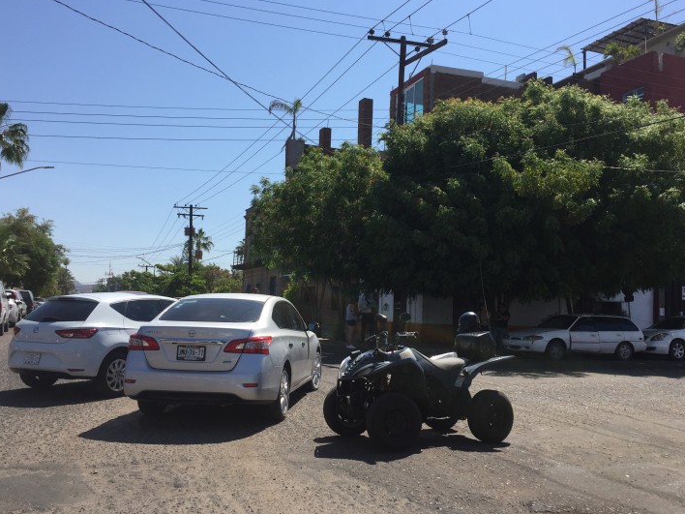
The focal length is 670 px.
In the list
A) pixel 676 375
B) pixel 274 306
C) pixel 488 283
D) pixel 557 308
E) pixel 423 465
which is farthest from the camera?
pixel 557 308

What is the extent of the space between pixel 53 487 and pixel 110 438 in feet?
6.10

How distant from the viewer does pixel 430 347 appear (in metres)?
24.0

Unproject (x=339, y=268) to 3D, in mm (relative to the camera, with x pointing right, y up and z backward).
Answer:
(-127, -433, -24951)

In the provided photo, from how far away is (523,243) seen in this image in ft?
64.9

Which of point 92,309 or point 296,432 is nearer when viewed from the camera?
point 296,432

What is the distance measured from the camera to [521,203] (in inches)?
777

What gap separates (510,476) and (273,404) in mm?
3109

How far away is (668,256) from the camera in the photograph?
20554mm

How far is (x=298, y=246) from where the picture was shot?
25.6m

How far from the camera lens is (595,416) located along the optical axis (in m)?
9.82

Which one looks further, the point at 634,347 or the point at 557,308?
the point at 557,308

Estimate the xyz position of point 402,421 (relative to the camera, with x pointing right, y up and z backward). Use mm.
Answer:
(621, -1690, -6876)

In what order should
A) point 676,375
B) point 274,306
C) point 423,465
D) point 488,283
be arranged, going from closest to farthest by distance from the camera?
1. point 423,465
2. point 274,306
3. point 676,375
4. point 488,283

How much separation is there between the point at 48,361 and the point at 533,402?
24.8 ft

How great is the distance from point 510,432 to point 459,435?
597mm

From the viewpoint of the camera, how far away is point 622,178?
20.0 m

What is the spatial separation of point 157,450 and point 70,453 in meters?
0.82

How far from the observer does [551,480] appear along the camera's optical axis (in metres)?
6.04

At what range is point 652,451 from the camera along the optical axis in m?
7.53

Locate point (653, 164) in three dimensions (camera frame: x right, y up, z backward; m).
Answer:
(9.45, 2.82, -20.51)

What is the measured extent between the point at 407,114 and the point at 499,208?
1397 centimetres

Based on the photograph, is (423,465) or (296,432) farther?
(296,432)
